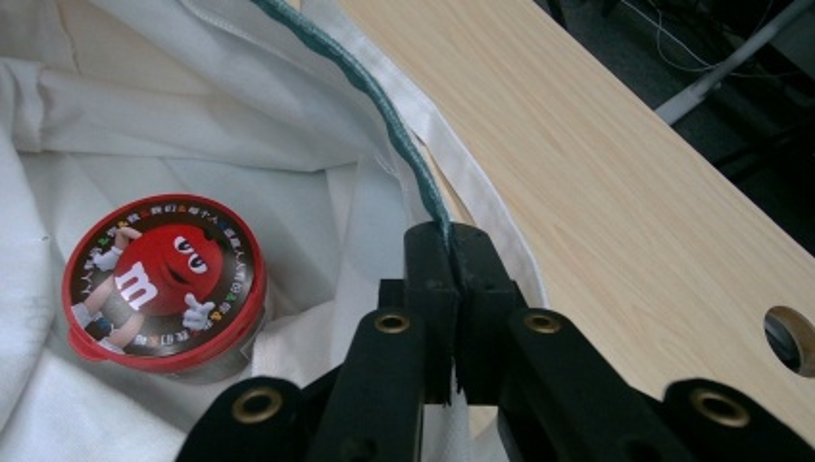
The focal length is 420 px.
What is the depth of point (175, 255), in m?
0.150
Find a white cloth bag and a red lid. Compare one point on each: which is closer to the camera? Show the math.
White cloth bag: at (198, 97), depth ≈ 22.7 cm
Red lid: at (166, 278), depth ≈ 14.5 cm
Depths: 14.5 < 22.7
Closer: red lid
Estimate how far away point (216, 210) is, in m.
0.162
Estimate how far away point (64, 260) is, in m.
0.208
